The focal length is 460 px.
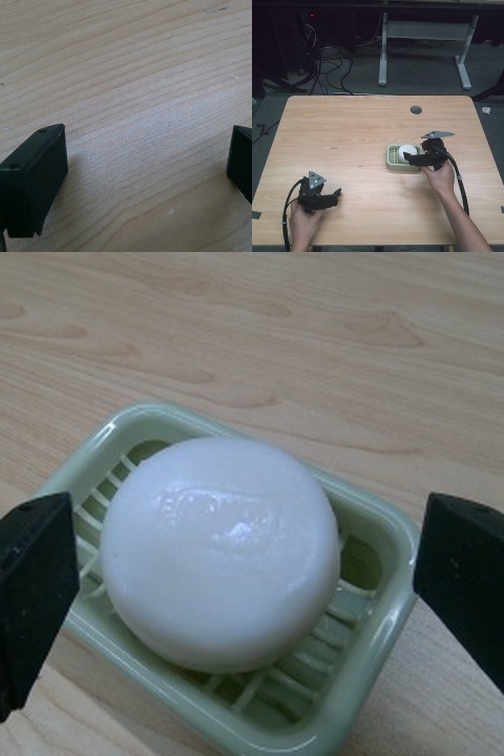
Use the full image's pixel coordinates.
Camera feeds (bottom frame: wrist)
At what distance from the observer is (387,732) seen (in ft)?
0.461

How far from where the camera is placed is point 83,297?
263 millimetres

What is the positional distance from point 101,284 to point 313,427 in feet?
0.551

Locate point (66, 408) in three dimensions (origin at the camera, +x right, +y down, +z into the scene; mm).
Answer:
(-92, -47, 217)

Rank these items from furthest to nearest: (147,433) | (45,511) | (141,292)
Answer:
(141,292)
(147,433)
(45,511)

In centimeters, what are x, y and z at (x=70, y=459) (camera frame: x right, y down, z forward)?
(-6.6, -1.6, 16.0)

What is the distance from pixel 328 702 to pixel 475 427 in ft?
0.452

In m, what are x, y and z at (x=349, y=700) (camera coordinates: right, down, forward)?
(0.024, 0.049, 0.116)

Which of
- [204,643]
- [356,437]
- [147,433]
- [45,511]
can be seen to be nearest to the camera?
[45,511]

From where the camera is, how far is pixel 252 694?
127mm

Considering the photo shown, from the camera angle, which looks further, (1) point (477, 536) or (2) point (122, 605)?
(2) point (122, 605)

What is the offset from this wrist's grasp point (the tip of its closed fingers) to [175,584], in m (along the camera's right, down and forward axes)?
(-0.017, 0.012, 0.000)

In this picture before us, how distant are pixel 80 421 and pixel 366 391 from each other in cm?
13.4

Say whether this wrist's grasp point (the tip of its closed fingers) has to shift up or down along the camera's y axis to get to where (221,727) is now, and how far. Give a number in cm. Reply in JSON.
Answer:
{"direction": "down", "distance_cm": 4.7}

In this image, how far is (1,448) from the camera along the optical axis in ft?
0.675

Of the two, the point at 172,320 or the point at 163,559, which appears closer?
the point at 163,559

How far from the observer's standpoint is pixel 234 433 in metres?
0.161

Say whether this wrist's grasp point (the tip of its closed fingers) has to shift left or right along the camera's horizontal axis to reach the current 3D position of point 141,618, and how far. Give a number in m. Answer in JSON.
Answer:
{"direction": "left", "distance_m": 0.026}

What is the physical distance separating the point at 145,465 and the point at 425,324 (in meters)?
0.173

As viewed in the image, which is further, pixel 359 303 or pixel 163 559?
pixel 359 303

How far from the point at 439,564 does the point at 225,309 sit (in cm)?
20.2

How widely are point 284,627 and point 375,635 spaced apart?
0.090 ft

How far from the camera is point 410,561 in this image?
13.5cm

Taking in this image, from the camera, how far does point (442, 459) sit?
0.191 meters

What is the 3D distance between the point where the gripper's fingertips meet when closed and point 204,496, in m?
0.019

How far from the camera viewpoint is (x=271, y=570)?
11.3 cm

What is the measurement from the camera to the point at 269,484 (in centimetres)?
12.5
